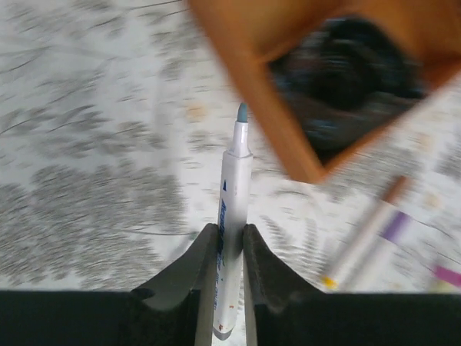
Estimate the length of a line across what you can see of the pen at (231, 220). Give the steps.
Actual size ≈ 1.3 cm
Edges: (217, 220), (246, 222)
Size in the image = √((246 − 217)² + (222 − 220)²) = 29 px
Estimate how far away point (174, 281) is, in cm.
8.3
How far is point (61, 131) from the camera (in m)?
0.22
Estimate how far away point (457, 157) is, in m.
0.32
